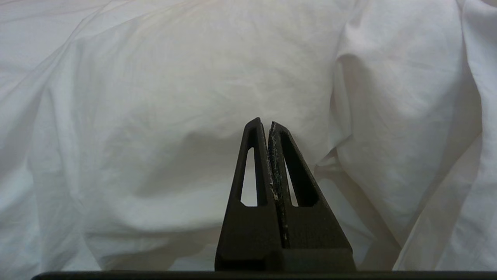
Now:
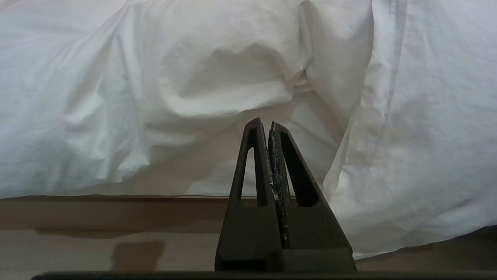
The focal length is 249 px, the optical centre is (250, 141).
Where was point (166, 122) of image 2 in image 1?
[119, 232]
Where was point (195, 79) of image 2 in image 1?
[160, 172]
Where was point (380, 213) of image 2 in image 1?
out of view
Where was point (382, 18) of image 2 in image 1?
[494, 90]
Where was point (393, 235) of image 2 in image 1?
out of view
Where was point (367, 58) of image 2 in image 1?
[450, 150]
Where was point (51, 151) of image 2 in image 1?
out of view
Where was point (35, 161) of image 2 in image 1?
out of view
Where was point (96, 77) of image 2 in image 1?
[21, 149]
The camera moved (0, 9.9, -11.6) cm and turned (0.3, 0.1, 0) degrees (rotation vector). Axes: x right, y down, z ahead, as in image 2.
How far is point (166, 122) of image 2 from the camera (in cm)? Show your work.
Same point in image 1: (119, 232)
Lens distortion: small
Corrected for the turn = (119, 232) rotated by (-0.3, -0.1, 0) degrees = (118, 234)
Disparity in y = 234 - 122 = 112 px
Pixels from centre = 234 - 141 = 93 px
Depth = (focal length · move down - pixels from centre · move ahead) / disparity = (249 · 9.9 - 93 · (-11.6)) / 112 = (2465.1 - (-1078.8)) / 112 = 3543.9 / 112 = 31.6 cm
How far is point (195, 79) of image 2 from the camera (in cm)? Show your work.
Same point in image 1: (160, 172)
Lens distortion: small
Corrected for the turn = (160, 172) rotated by (-0.3, -0.1, 0) degrees = (159, 173)
Disparity in y = 173 - 79 = 94 px
Pixels from centre = 173 - 141 = 32 px
Depth = (focal length · move down - pixels from centre · move ahead) / disparity = (249 · 9.9 - 32 · (-11.6)) / 94 = (2465.1 - (-371.2)) / 94 = 2836.3 / 94 = 30.2 cm
